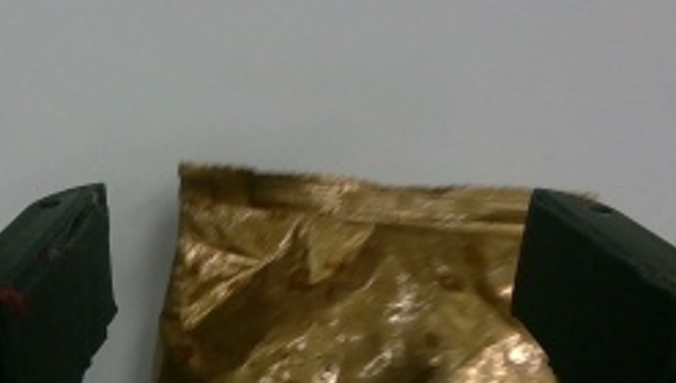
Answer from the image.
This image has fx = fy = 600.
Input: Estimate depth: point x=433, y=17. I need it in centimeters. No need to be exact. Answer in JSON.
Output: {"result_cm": 21}
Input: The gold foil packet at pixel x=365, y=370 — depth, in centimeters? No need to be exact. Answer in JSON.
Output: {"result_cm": 12}
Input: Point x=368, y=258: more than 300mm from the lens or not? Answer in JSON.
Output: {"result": false}
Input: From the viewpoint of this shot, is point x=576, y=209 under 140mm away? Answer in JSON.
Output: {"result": true}
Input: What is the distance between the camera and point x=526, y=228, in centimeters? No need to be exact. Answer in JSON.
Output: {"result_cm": 10}
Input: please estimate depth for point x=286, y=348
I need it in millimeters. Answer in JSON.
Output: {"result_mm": 116}
